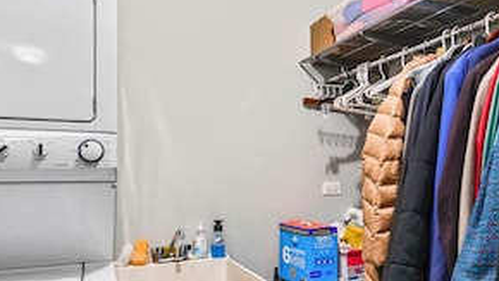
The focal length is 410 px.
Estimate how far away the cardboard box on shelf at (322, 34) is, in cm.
231.8
